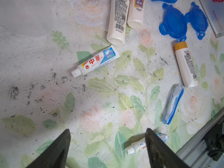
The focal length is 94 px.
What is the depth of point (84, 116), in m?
0.168
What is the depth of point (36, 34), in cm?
15.7
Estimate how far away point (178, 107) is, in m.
0.253
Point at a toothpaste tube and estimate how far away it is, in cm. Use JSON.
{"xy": [95, 62], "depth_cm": 17.1}
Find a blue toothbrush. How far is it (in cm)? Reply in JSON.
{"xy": [173, 104], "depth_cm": 23.0}
